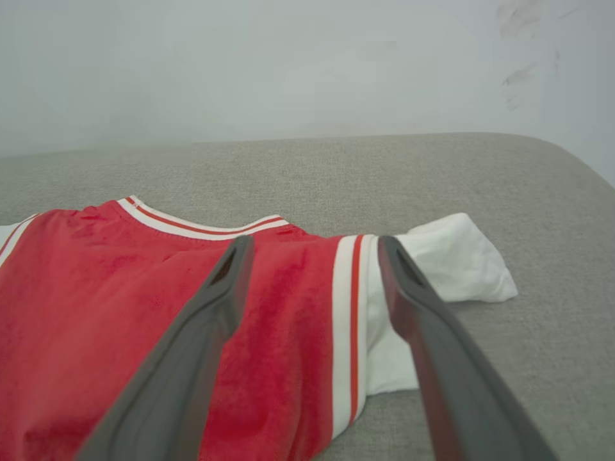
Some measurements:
1. Which is the more distant of the pale wall near (225, 64) and the spot at pixel (589, 209)?
My answer is the pale wall near (225, 64).
2. Which one is closer up, the spot at pixel (56, 440) or the spot at pixel (205, 19)?
The nearer one is the spot at pixel (56, 440).
3. What distance separates the spot at pixel (132, 102) from the pale wall near (225, 64) in mm?
My estimate is 174 millimetres.
4. Which is nearest the camera out of the spot at pixel (132, 102) and the spot at pixel (330, 220)?
I'd say the spot at pixel (330, 220).
5. I need to know if the spot at pixel (477, 50) is closer than 800 millimetres to the camera. Reply YES or NO.
YES.
